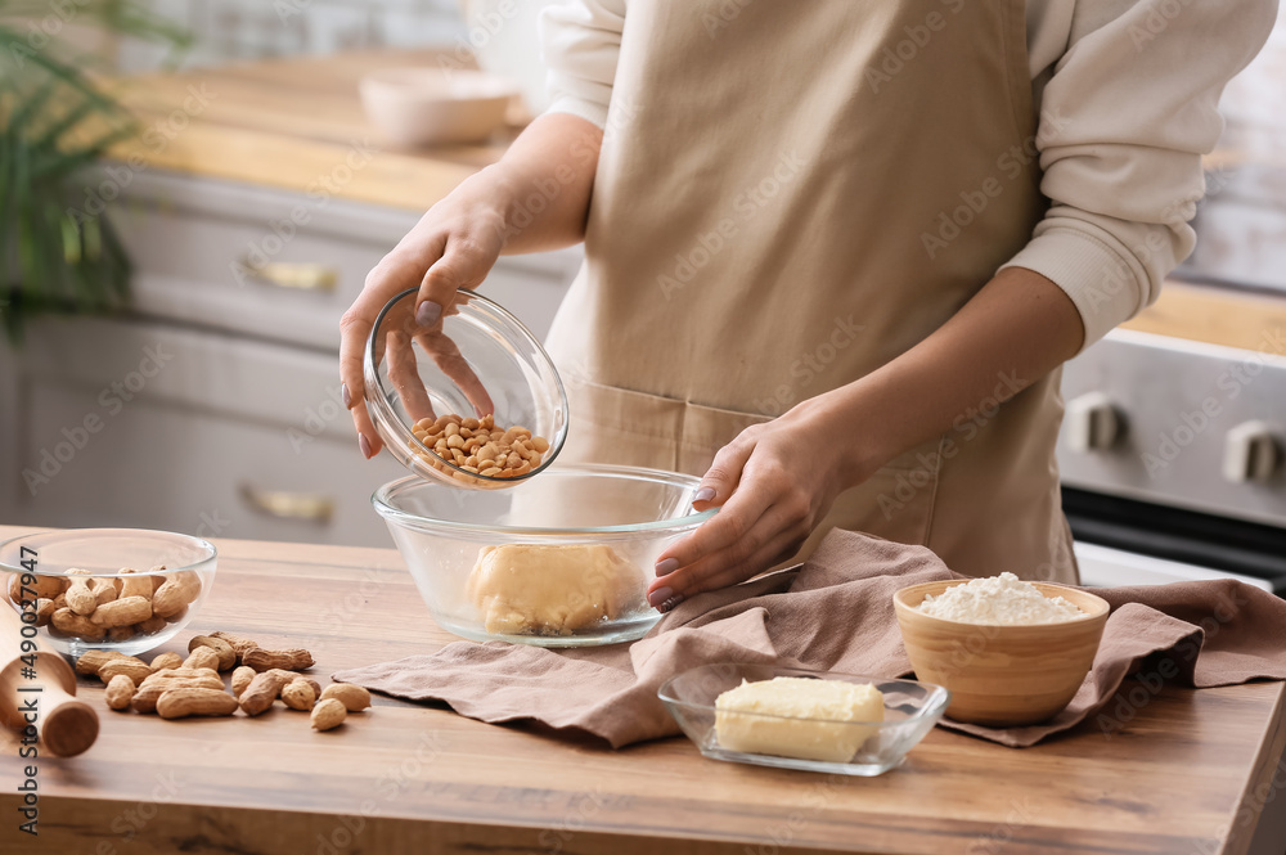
### Can you tell how far the wooden bowl located at column 1001, row 656 is from the camera (meters)?
Measured from the camera, the wooden bowl located at column 1001, row 656 is 1.11 m away.

### the depth at the glass butter dish (meters)?
The glass butter dish sits 1.07 m from the camera.

### What's the range from the camera to the dough in bowl located at column 552, row 588 (meters)?
From the lens, the dough in bowl located at column 552, row 588 is about 1.26 m away.

### Calculate the distance from the glass bowl with peanuts located at column 463, row 394 to the glass butter dish located at column 801, row 730. Give it in meters.
A straight line from the glass bowl with peanuts located at column 463, row 394 to the glass butter dish located at column 801, row 730 would be 0.43 m long.

### Is the surface at column 511, row 187 at less than 0.8 m from the camera? Reply YES or NO.
NO

### Can you tell how far the surface at column 996, row 655 is from the camera (meters)?
The range from the camera to the surface at column 996, row 655 is 1.11 m.

### Where along the depth axis is the glass bowl with peanuts located at column 463, row 394, counting from the camera (meters)?
Relative to the camera, the glass bowl with peanuts located at column 463, row 394 sits at a depth of 1.40 m.

### The surface at column 770, row 320 is it farther from camera than the surface at column 770, row 459? Reply YES or NO.
YES

